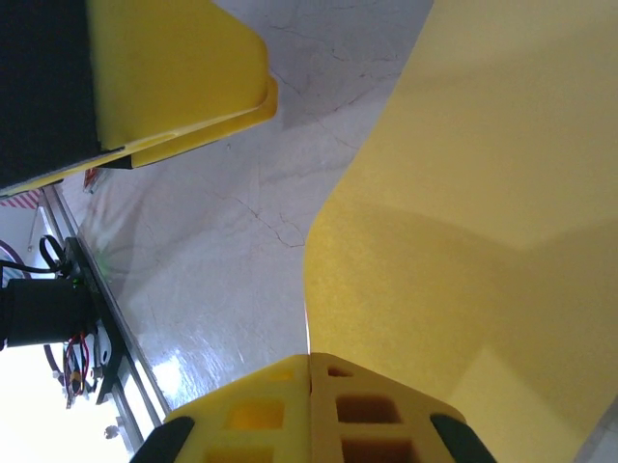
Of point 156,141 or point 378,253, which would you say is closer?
point 156,141

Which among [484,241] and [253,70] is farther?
[484,241]

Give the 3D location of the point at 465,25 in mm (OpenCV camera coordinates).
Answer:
(58, -74, 135)

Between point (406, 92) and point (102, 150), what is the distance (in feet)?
0.39

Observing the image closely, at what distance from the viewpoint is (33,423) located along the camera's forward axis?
0.49 meters

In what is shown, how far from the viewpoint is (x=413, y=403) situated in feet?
0.22

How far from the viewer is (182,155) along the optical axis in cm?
27.6

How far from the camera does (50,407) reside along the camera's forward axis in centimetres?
44.4

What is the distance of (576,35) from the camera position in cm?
11.1

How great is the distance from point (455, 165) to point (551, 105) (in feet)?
0.11

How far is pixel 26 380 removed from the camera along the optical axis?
1.755 feet

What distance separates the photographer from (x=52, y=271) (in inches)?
15.95

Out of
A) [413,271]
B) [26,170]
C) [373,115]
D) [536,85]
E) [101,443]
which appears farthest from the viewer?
[101,443]

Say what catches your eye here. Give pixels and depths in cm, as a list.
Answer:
- sheet [483,241]: 12.2 cm
- tabletop [223,222]: 23.0 cm

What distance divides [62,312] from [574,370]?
385mm

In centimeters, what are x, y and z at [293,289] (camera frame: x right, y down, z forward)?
(-0.6, 2.8, 18.4)

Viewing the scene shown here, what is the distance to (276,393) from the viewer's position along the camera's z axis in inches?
2.82

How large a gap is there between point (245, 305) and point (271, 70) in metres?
0.13
